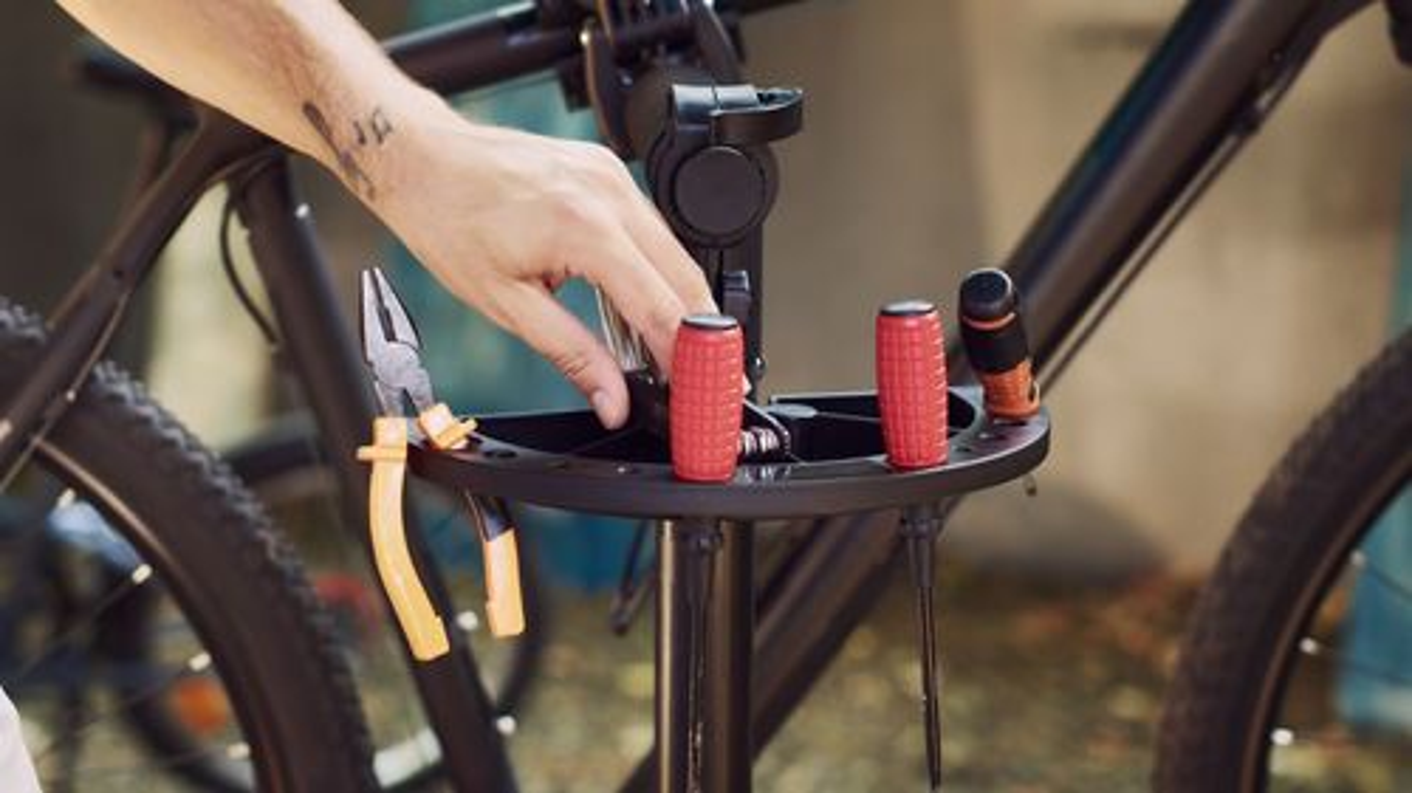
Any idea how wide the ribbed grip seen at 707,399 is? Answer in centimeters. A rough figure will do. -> 3
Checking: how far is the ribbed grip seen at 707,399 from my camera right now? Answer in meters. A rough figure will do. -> 1.36
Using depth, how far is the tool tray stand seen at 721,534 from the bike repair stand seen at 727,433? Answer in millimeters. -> 141
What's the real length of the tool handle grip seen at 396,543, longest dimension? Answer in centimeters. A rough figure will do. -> 12
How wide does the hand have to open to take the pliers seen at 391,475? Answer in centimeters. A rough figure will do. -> 5
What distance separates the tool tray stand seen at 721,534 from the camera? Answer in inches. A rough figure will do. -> 59
